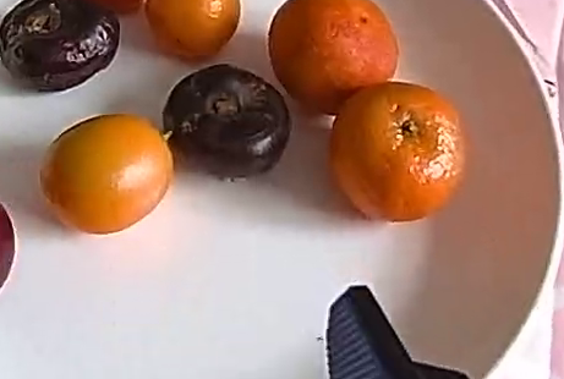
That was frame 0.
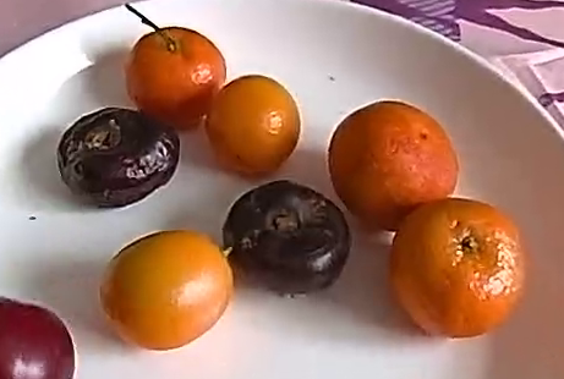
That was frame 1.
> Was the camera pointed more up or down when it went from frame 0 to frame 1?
Up.
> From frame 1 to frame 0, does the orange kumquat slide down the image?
No.
